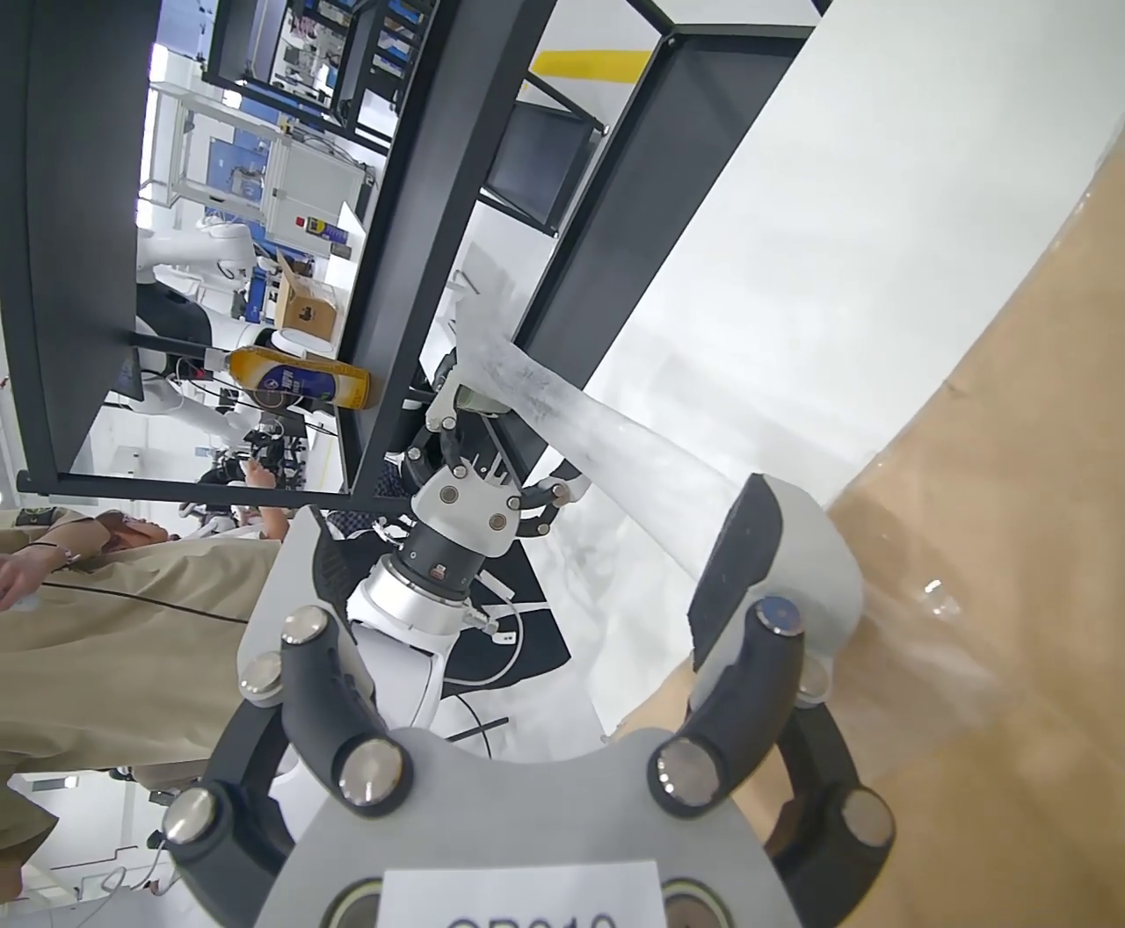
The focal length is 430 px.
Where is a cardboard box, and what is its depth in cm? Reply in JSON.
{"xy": [306, 304], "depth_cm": 136.3}
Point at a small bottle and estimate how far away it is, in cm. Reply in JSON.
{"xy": [341, 385], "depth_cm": 59.5}
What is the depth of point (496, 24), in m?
0.394
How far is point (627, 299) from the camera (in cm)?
68.2
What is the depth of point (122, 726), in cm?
44.4
